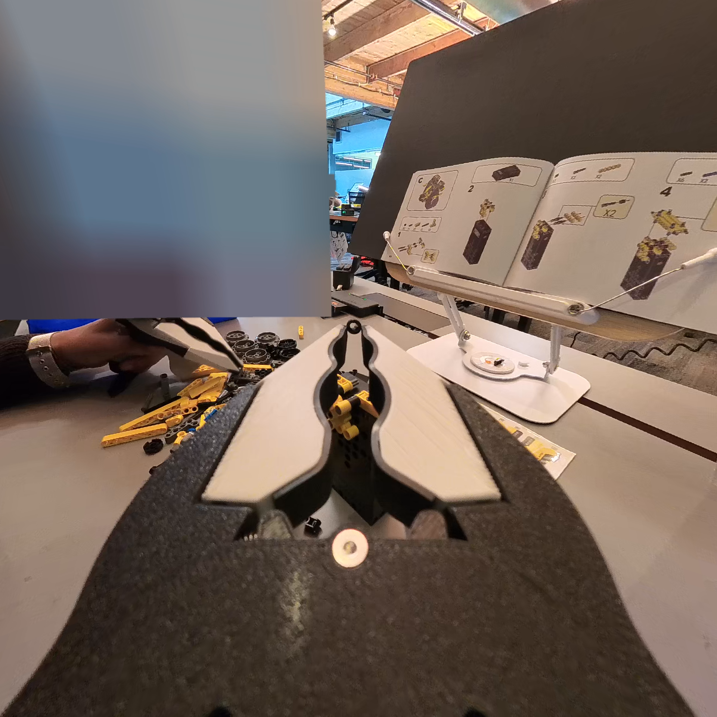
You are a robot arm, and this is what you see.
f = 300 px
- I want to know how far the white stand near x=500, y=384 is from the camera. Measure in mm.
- 411 millimeters
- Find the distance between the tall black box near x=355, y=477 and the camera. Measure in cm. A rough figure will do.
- 22 centimeters
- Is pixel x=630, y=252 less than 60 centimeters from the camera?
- yes
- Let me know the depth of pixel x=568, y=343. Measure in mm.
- 2294 millimeters
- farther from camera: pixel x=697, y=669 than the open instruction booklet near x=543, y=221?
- no
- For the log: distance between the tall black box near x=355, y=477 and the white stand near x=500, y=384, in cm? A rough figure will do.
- 28 centimeters
